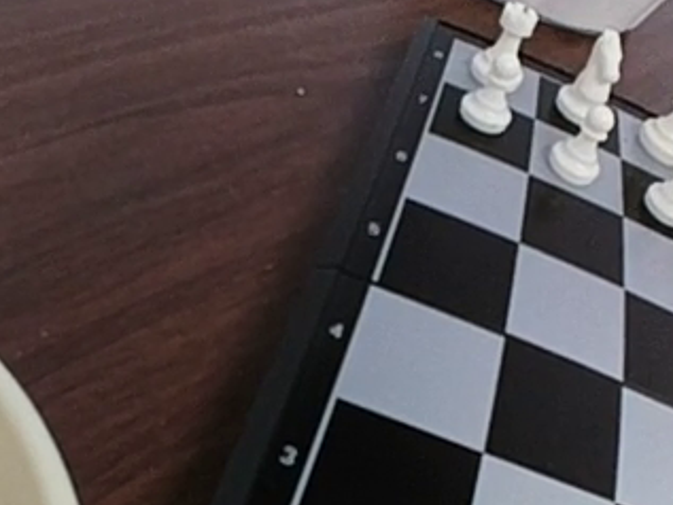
Farther one, the spot at 117,138 or the spot at 187,308?
Answer: the spot at 117,138
Farther one, the spot at 58,111 or the spot at 281,300?
Answer: the spot at 58,111
Farther one, the spot at 646,306 or the spot at 177,98?
Answer: the spot at 177,98
Say whether the spot at 232,319 is located less than 66 mm from the camera that shot this.
Answer: no
How far from the spot at 177,98 is the spot at 58,111?
Answer: 37 mm
Say how far the spot at 646,306 is from the spot at 232,319.
Answer: 108 mm
